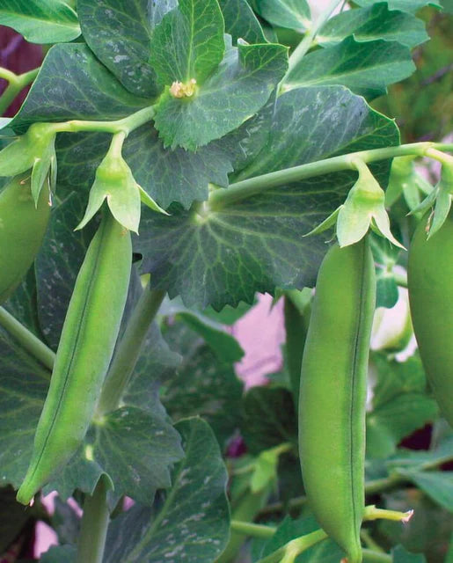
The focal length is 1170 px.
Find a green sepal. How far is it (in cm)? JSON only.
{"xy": [114, 193], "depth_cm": 27.2}
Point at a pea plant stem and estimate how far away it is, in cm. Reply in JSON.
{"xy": [310, 171], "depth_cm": 29.8}
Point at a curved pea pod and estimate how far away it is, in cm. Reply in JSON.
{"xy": [83, 353], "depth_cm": 26.9}
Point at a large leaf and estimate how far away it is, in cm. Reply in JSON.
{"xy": [271, 214], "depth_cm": 33.0}
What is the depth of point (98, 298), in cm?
27.1
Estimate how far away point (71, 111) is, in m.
0.304
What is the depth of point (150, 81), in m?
0.314
